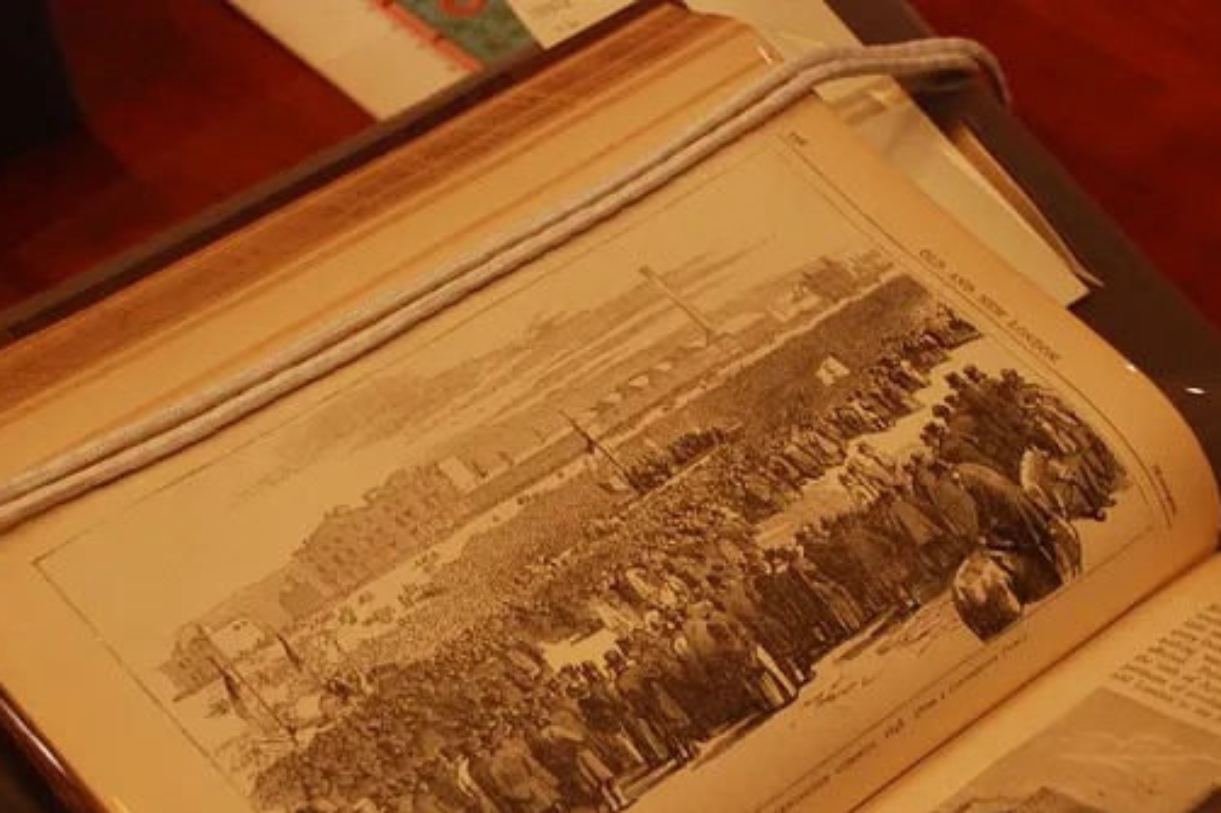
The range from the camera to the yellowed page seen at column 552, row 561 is 0.57 metres.
